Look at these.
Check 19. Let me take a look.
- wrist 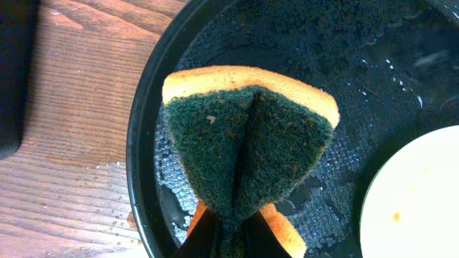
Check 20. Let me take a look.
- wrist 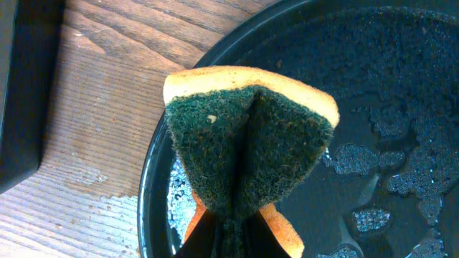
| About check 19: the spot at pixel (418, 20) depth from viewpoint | 21 cm. |
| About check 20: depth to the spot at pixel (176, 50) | 18 cm. |
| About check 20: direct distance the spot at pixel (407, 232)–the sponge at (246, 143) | 20 cm. |
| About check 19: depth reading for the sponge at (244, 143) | 7 cm. |
